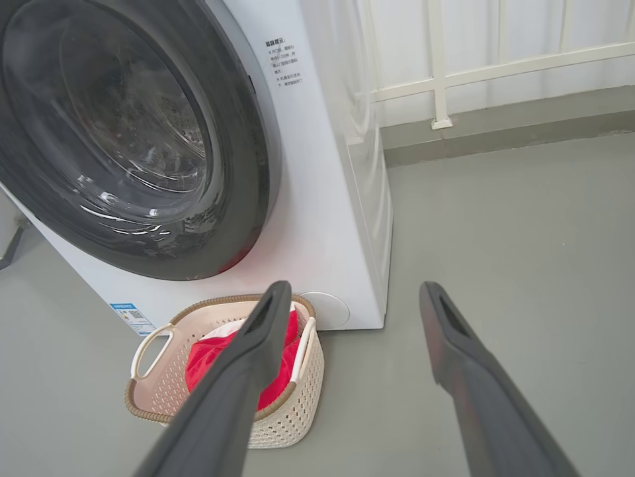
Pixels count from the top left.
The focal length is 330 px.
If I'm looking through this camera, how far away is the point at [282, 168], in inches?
Approximately 17.6 inches.
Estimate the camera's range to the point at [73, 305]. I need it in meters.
Approximately 1.083 meters.
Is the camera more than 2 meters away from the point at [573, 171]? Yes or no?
No.
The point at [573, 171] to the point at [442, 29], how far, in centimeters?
Approximately 62.9 centimeters.
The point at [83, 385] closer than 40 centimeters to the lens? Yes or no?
No.
